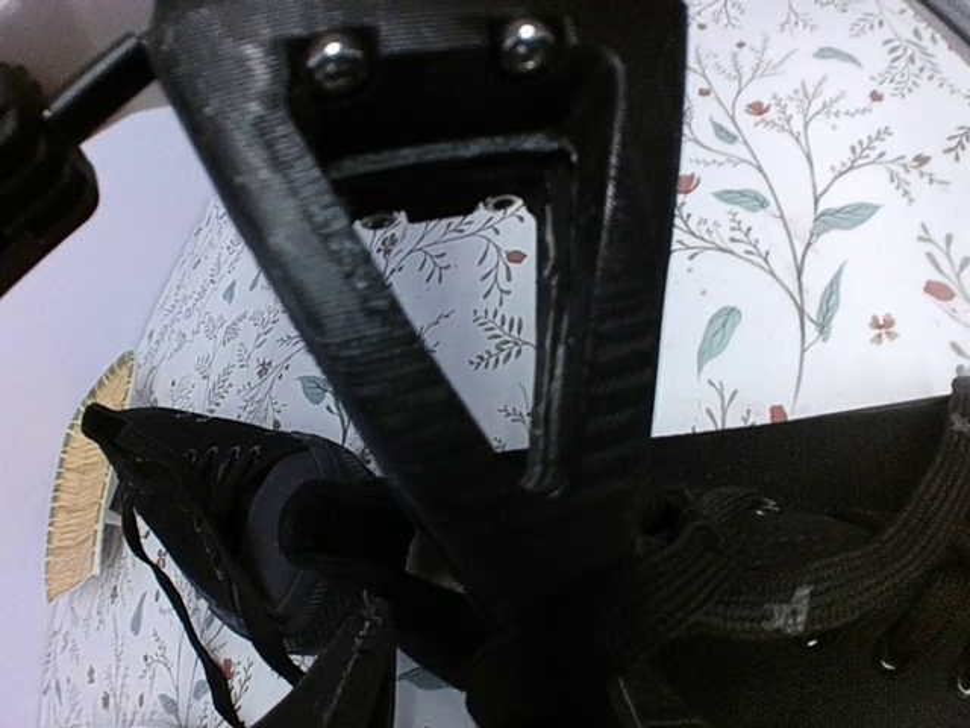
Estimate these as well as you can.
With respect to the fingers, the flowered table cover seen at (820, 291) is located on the right.
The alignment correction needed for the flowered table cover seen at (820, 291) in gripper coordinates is 11 centimetres right and 5 centimetres up.
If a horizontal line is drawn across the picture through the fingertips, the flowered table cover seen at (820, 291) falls above it.
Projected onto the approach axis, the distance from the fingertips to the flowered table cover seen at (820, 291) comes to 7 centimetres.
